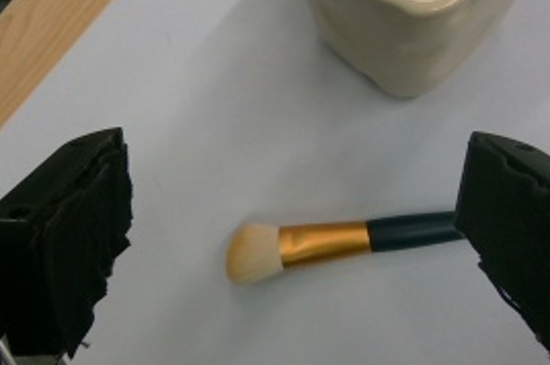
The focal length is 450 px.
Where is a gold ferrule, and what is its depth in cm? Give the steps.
Location: (315, 242)
Edge pixels: (279, 248), (366, 232)
Apparent size = sqrt((366 - 279)^2 + (248 - 232)^2) = 88 px
Actual size: about 4.5 cm
Distance = focal length * actual size / apparent size = 450 * 4.5 / 88 = 23.0 cm
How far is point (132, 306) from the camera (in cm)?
26.6
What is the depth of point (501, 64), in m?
0.235
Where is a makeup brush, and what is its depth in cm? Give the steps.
Location: (269, 249)
Edge pixels: (227, 254), (451, 240)
Apparent size = sqrt((451 - 227)^2 + (254 - 240)^2) = 224 px
Actual size: about 11.3 cm
Distance = focal length * actual size / apparent size = 450 * 11.3 / 224 = 22.7 cm
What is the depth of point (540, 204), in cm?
7.4
